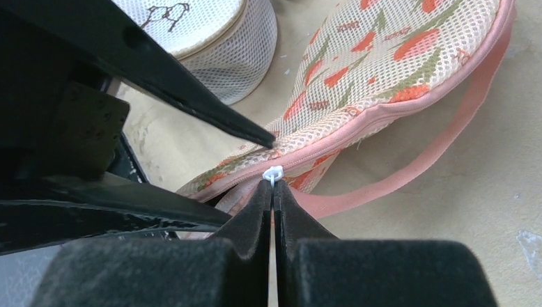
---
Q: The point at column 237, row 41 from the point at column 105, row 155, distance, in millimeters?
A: About 192 mm.
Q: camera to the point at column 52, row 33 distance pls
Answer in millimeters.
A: 84 mm, roughly.
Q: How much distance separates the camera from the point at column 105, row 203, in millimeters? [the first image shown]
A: Approximately 109 mm.
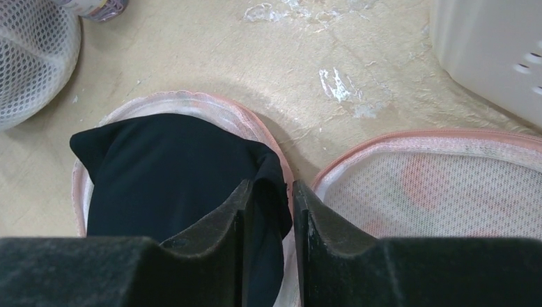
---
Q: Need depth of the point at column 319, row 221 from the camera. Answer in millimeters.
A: Somewhere near 90 mm.
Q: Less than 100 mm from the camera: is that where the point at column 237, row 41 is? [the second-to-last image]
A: no
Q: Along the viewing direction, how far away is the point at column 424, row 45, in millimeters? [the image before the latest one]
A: The point at column 424, row 45 sits about 168 mm away.
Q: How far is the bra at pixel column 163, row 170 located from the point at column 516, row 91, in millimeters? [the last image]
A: Around 175 mm, point to point.
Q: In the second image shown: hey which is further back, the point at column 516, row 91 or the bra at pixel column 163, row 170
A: The bra at pixel column 163, row 170 sits farther back.
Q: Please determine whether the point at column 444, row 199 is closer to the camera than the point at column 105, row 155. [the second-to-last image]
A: no
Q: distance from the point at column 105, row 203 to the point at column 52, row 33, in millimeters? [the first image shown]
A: Best guess: 58 mm.
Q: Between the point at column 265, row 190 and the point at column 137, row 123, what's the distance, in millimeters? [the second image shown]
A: Close to 96 mm.
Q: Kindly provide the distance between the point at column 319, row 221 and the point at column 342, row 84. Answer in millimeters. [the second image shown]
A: ~115 mm
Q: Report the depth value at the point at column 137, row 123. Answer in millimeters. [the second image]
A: It's about 186 mm away.
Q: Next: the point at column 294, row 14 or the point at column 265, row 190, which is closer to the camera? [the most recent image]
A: The nearer one is the point at column 265, row 190.
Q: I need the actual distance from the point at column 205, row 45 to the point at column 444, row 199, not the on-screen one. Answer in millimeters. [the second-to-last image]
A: 239 mm or so.
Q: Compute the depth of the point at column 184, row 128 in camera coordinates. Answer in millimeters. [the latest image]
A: Roughly 174 mm.
